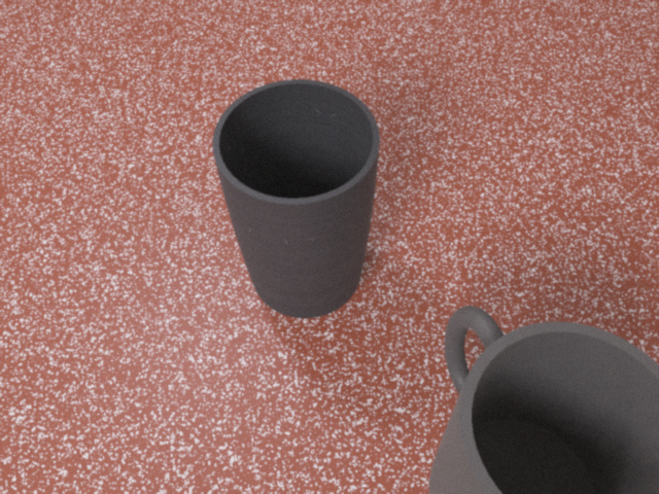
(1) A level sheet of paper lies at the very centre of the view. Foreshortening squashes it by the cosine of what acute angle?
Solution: Approx. 33 deg.
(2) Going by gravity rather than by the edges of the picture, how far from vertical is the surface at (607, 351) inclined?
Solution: Approx. 0 deg.
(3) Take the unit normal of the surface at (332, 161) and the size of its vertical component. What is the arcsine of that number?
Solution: Approx. 2 deg.
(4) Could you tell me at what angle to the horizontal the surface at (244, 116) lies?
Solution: Approx. 90 deg.
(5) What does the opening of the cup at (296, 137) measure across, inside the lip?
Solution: Approx. 7.0cm.
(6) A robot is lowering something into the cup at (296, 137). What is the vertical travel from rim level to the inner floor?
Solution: Approx. 11.3cm.
